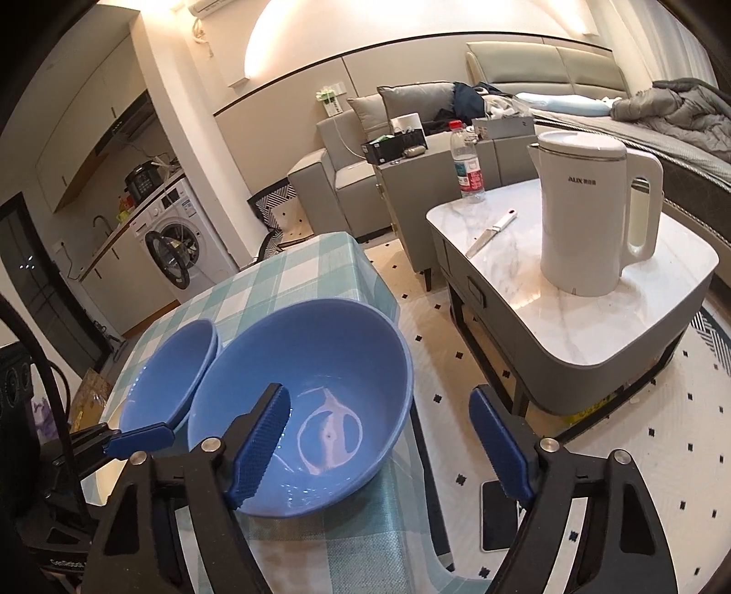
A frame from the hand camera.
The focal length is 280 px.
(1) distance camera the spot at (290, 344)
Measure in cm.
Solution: 23.4 centimeters
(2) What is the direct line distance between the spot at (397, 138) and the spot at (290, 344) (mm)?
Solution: 753 millimeters
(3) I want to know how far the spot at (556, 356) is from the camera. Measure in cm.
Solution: 29.4 centimeters
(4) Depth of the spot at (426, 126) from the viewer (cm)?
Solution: 122.6 centimeters
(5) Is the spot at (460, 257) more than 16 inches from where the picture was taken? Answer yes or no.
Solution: yes
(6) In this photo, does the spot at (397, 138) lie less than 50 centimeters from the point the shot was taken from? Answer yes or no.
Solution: no
